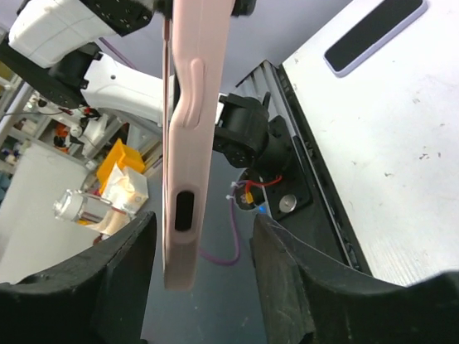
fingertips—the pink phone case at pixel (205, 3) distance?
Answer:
That's about 3.9 in.
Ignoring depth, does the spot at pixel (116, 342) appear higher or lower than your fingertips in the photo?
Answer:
The spot at pixel (116, 342) is lower in the photo.
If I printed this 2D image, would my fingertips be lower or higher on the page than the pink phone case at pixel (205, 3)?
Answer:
The fingertips are lower in the 2D image.
